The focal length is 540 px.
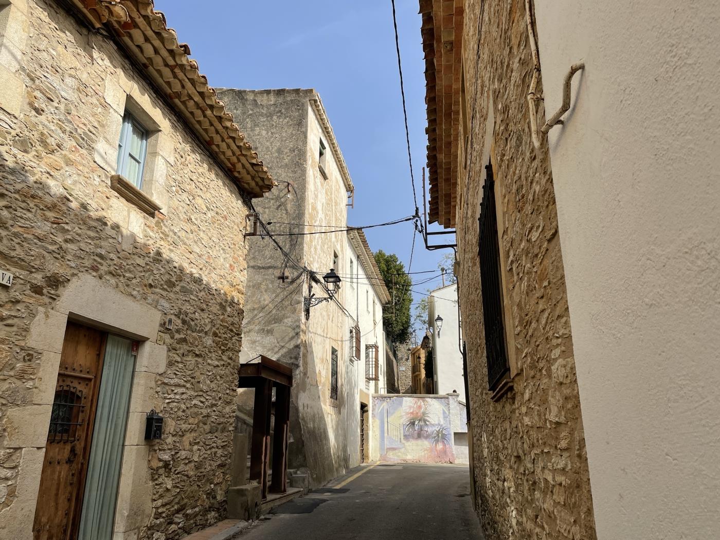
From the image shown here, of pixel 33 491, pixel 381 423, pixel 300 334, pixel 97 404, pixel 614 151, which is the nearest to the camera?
pixel 614 151

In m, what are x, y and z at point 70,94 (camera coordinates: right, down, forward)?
(-2.66, -1.61, 4.94)

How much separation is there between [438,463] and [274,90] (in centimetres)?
1614

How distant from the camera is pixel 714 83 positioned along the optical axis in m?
1.06

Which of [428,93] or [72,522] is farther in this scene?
[428,93]

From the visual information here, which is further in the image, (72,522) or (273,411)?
(273,411)

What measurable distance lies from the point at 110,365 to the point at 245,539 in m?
2.89

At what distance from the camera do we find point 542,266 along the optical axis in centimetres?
260

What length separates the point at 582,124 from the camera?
5.86 feet

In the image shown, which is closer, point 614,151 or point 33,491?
point 614,151

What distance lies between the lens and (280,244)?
13344mm

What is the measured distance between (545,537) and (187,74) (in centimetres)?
599

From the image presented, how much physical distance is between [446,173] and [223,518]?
6464 mm

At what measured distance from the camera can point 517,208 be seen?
10.4ft

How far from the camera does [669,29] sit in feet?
3.94

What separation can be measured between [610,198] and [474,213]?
15.3ft

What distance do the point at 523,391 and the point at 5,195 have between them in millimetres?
4075

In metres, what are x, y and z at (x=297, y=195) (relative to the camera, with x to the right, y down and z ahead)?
(-1.60, -1.89, 13.66)

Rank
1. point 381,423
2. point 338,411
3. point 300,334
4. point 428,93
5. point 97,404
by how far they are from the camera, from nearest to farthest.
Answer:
point 97,404, point 428,93, point 300,334, point 338,411, point 381,423

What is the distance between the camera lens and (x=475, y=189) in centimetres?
581

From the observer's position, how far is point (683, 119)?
3.78 ft

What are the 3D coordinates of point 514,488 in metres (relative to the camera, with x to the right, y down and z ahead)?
(1.12, 1.60, 3.92)

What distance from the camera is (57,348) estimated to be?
4648 mm
